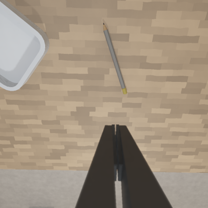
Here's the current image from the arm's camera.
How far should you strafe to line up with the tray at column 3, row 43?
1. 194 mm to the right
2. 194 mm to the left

2

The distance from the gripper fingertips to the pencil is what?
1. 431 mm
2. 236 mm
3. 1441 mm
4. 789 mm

2

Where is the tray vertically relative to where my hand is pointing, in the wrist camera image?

15 mm up

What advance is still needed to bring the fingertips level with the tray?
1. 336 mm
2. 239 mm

2

